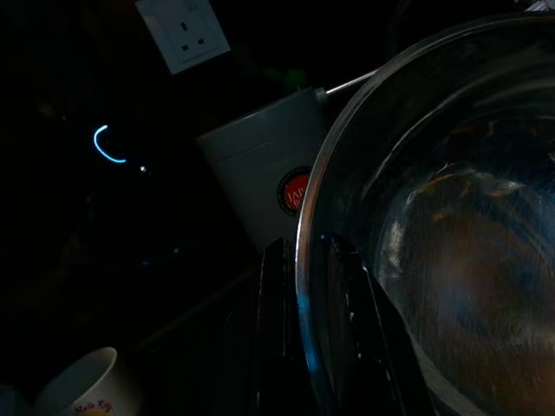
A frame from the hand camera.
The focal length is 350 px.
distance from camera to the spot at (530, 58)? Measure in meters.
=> 0.123 meters
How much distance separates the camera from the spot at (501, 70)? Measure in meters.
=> 0.126 meters
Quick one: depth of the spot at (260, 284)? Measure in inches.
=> 3.1 inches
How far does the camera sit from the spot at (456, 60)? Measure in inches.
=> 4.6 inches
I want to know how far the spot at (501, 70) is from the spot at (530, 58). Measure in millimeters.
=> 9 millimeters
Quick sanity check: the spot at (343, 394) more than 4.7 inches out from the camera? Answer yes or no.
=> no
